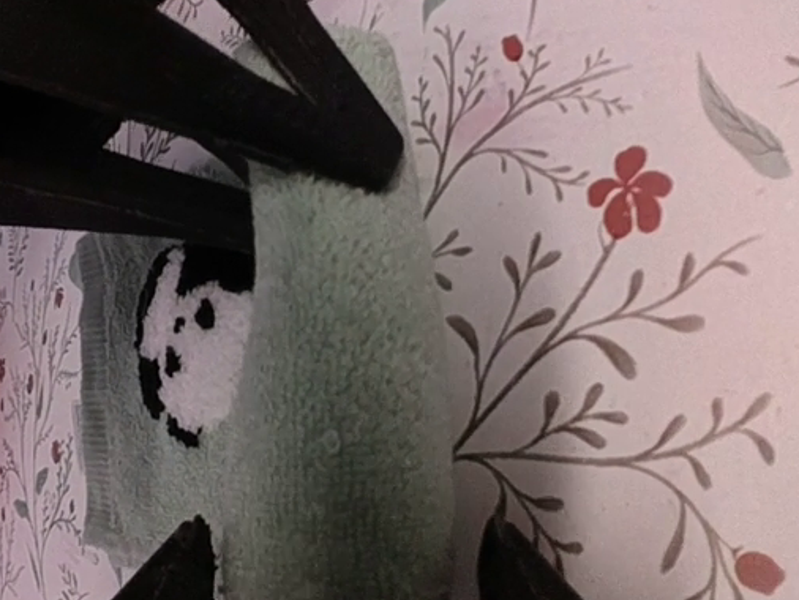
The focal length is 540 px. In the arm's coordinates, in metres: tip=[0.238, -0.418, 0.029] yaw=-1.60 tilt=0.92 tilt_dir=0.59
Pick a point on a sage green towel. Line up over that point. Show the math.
Sage green towel: pixel (340, 495)
Going straight down, the gripper lands at: (346, 547)
Gap right in the picture ≈ 0.007 m
Gap up in the picture ≈ 0.012 m
Picture right, in the arm's axes = (cos(yaw), sin(yaw)) = (cos(-1.60), sin(-1.60)) = (-0.029, -1.000)
Picture up, in the arm's axes = (-sin(yaw), cos(yaw)) = (1.000, -0.029)
Move = gap right × picture right + gap up × picture up = 0.007 × (-0.029, -1.000) + 0.012 × (1.000, -0.029) = (0.012, -0.007) m
Goal = tip + move = (0.238, -0.418) + (0.012, -0.007) = (0.250, -0.425) m
Length of the move = √(0.012² + (-0.007)²) = 0.014 m
Lined up before the move (within 0.02 m)? 0.014 < 0.02, so yes
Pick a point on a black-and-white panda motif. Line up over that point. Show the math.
Black-and-white panda motif: pixel (193, 313)
Going straight down, the gripper lands at: (346, 547)
Gap right in the picture ≈ -0.057 m
Gap up in the picture ≈ 0.052 m
Picture right, in the arm's axes = (cos(yaw), sin(yaw)) = (cos(-1.60), sin(-1.60)) = (-0.029, -1.000)
Picture up, in the arm's axes = (-sin(yaw), cos(yaw)) = (1.000, -0.029)
Move = gap right × picture right + gap up × picture up = -0.057 × (-0.029, -1.000) + 0.052 × (1.000, -0.029) = (0.054, 0.055) m
Goal = tip + move = (0.238, -0.418) + (0.054, 0.055) = (0.292, -0.363) m
Length of the move = √(0.054² + 0.055²) = 0.077 m
Lined up before the move (within 0.02 m)? 0.077 ≥ 0.02, so no
